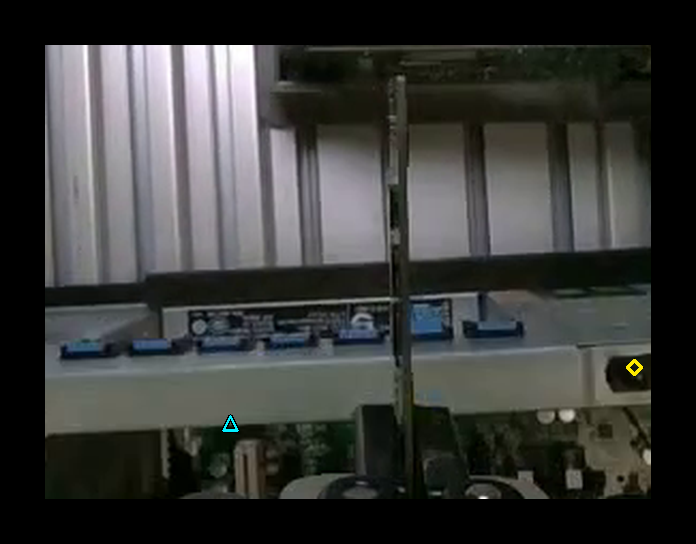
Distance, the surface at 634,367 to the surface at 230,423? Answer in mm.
111 mm.

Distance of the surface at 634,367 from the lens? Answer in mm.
232 mm.

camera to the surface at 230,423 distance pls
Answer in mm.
233 mm.

